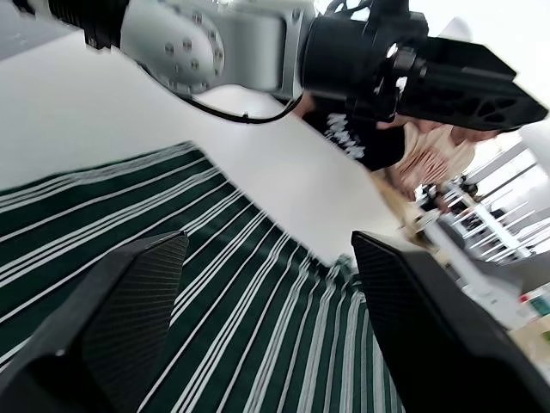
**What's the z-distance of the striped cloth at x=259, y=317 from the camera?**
The distance between the camera and the striped cloth at x=259, y=317 comes out to 22.1 cm.

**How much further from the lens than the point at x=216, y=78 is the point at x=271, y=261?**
The additional distance from the camera to the point at x=271, y=261, beyond the point at x=216, y=78, is 9.3 cm.

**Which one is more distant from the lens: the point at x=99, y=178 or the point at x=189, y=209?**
Comparing how far the point at x=99, y=178 and the point at x=189, y=209 are from the camera, the farther is the point at x=189, y=209.

